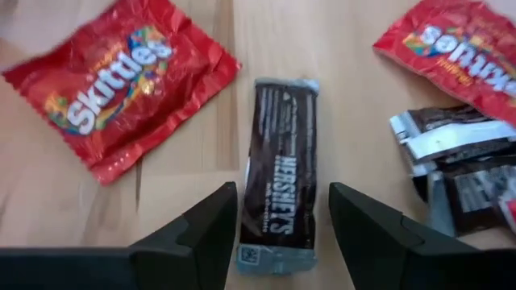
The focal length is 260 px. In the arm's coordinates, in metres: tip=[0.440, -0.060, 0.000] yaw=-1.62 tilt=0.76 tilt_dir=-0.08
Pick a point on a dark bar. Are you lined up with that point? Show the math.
Dark bar: at (281, 185)
Where the gripper would land if lowered straight down: (284, 192)
Offset right in the picture ≈ -0.002 m
Offset up in the picture ≈ 0.002 m
Picture right, in the arm's axes = (cos(yaw), sin(yaw)) = (cos(-1.62), sin(-1.62)) = (-0.049, -0.999)
Picture up, in the arm's axes = (-sin(yaw), cos(yaw)) = (0.999, -0.049)
Move = offset right × picture right + offset up × picture up = -0.002 × (-0.049, -0.999) + 0.002 × (0.999, -0.049) = (0.002, 0.002) m
Target = tip + move = (0.440, -0.060) + (0.002, 0.002) = (0.442, -0.058) m
Length of the move = √(0.002² + 0.002²) = 0.003 m
Lined up (within 0.02 m)? 0.003 < 0.02, so yes
